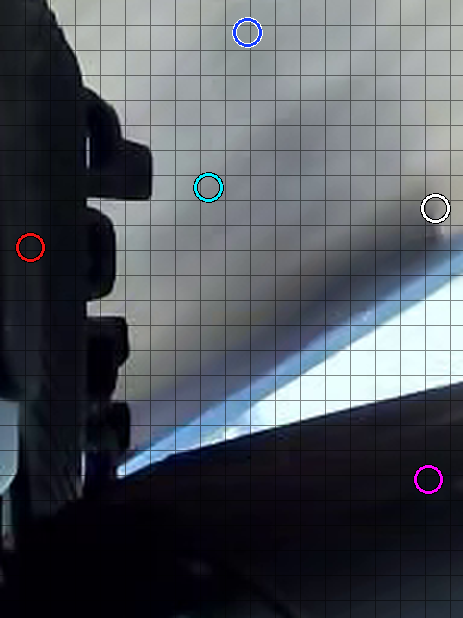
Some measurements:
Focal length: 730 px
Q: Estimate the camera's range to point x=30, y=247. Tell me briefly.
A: Point x=30, y=247 lies at roughly 2.5 inches from the camera.
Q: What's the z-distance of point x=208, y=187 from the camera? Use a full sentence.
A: The distance from the camera to point x=208, y=187 comes out to 9.3 inches.
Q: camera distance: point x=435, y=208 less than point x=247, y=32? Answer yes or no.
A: no
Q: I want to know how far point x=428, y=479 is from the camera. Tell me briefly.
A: From the lens, point x=428, y=479 is about 2.2 inches away.
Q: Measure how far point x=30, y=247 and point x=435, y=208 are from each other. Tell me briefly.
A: Straight-line distance, point x=30, y=247 to point x=435, y=208: 10.4 inches.
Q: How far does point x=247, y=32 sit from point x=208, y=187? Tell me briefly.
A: The distance of point x=208, y=187 from point x=247, y=32 is about 2.0 inches.
